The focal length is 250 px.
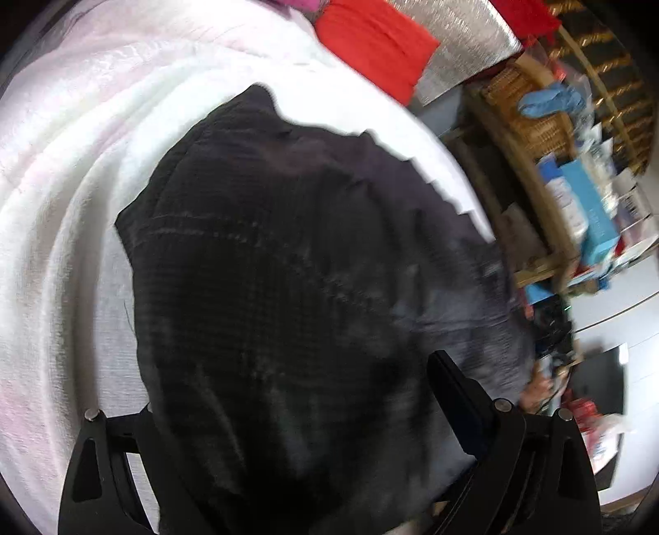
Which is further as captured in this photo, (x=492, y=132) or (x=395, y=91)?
(x=492, y=132)

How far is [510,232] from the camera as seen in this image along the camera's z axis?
78.3 cm

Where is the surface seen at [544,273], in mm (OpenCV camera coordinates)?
(731, -31, 622)

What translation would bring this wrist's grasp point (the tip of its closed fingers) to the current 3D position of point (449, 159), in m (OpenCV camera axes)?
(0.370, -0.411, 0.512)

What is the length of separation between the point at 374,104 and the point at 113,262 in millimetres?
495

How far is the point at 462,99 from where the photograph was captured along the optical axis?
2.510 ft

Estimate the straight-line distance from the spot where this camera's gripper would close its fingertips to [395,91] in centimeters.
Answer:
77.7

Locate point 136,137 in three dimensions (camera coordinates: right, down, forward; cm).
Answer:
(-13.4, -10.2, 11.7)

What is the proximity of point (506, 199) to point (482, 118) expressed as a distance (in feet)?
1.170

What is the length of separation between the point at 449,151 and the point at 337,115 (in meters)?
1.016

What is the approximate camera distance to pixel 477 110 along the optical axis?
0.694 metres

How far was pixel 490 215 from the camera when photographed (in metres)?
0.843

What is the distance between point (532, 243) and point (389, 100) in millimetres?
712

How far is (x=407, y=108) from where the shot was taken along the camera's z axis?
83.6 cm

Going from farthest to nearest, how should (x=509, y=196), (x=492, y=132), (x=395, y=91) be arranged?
(x=509, y=196), (x=492, y=132), (x=395, y=91)

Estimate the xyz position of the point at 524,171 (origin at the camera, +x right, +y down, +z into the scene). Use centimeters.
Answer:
(61.7, -34.8, 55.8)

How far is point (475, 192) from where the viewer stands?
2.999 ft

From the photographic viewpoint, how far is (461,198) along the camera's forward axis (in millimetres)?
526

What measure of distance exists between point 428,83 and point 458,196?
61.3cm

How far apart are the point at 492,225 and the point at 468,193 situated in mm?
340

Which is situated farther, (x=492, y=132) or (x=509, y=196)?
(x=509, y=196)

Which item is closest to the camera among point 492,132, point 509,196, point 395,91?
point 395,91

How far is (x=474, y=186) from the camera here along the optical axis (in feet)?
2.998

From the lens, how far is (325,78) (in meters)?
0.329
